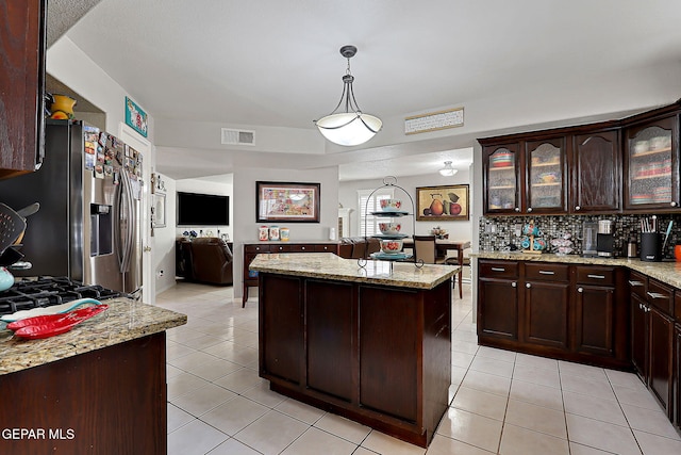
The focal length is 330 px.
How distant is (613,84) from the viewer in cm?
285

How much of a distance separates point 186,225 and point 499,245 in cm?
612

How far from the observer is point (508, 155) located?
337 cm

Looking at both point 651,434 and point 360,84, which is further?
point 360,84

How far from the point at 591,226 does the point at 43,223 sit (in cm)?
421

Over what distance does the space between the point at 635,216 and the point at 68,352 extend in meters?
4.01

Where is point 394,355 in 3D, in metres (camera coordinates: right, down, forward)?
(0.29, 0.69, 1.82)

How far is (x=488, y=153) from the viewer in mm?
3463

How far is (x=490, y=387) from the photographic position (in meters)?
2.43

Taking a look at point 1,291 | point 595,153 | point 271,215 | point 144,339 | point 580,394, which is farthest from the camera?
point 271,215

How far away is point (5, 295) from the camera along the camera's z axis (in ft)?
3.78

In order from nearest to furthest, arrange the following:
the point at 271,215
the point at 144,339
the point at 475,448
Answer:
1. the point at 144,339
2. the point at 475,448
3. the point at 271,215

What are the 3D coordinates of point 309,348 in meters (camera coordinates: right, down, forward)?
(-0.20, 0.77, 2.13)

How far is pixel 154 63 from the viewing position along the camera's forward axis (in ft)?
8.89

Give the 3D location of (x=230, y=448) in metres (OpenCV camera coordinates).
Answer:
(-0.58, 1.16, 1.76)

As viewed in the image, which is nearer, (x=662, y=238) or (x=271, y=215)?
(x=662, y=238)

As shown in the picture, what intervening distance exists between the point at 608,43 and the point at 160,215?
20.6 feet

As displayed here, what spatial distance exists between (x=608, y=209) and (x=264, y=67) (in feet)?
10.5

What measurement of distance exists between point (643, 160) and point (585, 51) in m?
1.03

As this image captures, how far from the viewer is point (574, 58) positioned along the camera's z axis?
259cm

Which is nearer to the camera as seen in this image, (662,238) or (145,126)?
(662,238)

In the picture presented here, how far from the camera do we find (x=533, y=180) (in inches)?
128

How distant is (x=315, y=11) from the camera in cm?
203
